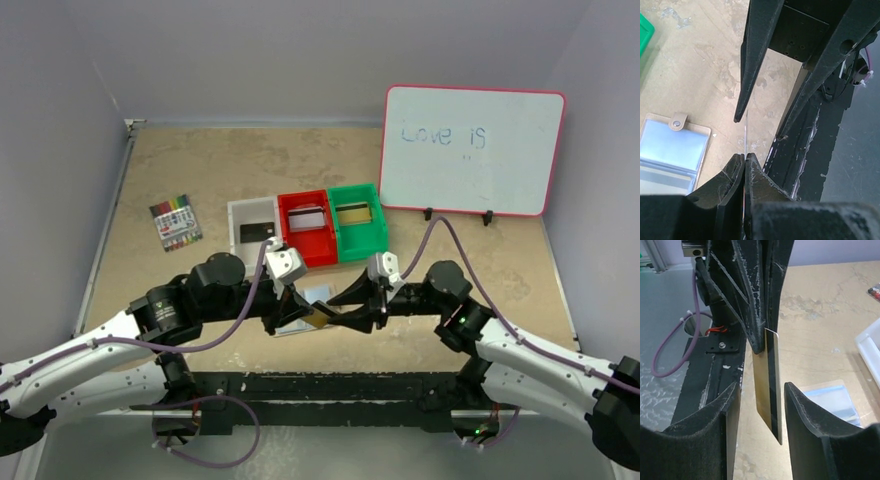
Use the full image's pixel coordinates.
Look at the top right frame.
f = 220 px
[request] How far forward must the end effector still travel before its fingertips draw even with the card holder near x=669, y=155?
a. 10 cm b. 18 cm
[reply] a
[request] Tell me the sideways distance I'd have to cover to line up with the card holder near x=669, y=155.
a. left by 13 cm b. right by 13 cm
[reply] a
